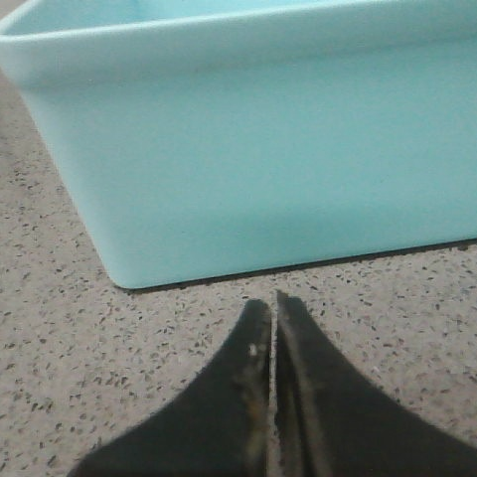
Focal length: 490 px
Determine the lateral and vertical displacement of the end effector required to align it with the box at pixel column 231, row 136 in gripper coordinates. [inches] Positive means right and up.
(-0.4, 1.6)
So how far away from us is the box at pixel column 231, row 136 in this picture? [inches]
6.2
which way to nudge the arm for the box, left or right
left
